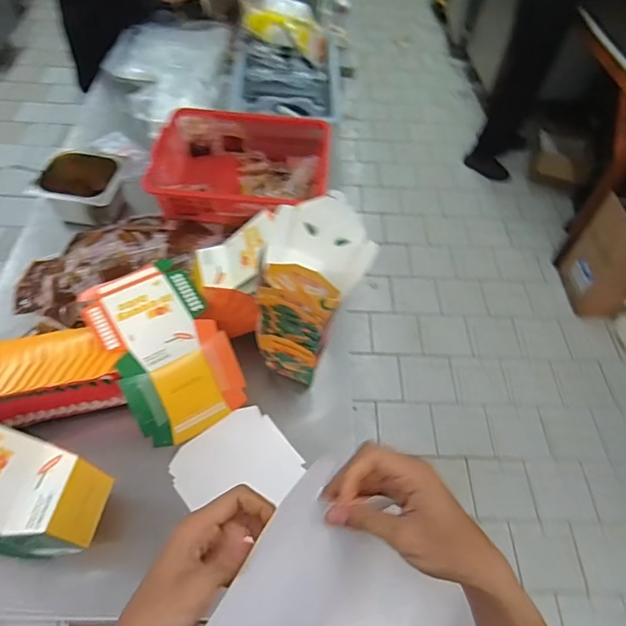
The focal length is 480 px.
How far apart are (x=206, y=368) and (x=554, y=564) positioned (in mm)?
1366

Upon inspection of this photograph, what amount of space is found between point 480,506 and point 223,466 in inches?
45.30

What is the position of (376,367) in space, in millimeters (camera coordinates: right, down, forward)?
(251, 218, 1914)

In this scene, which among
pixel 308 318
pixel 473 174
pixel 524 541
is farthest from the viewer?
pixel 473 174

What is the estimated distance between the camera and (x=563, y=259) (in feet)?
7.24

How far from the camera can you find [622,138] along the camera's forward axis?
6.529ft

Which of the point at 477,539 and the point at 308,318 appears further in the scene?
the point at 308,318

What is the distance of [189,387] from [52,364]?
208 millimetres

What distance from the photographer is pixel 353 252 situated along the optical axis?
26.27 inches

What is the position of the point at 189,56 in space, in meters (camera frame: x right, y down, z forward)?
(-0.385, -0.796, 1.496)

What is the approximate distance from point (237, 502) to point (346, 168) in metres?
2.68

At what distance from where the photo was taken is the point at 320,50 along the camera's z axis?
1533 mm

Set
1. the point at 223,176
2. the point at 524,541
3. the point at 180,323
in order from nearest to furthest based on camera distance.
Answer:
the point at 180,323 < the point at 223,176 < the point at 524,541

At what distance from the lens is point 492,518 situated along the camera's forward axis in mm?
1592

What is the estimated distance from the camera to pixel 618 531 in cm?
158.1

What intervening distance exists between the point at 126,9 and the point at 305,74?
0.72m

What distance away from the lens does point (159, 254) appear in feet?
3.25

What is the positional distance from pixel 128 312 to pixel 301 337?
0.29 meters

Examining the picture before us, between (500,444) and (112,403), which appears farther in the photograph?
(500,444)

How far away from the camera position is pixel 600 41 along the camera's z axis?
2197 mm

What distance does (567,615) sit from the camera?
1434 millimetres

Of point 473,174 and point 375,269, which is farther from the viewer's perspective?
point 473,174

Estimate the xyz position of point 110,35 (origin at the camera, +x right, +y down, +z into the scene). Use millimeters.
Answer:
(-683, -939, 1628)
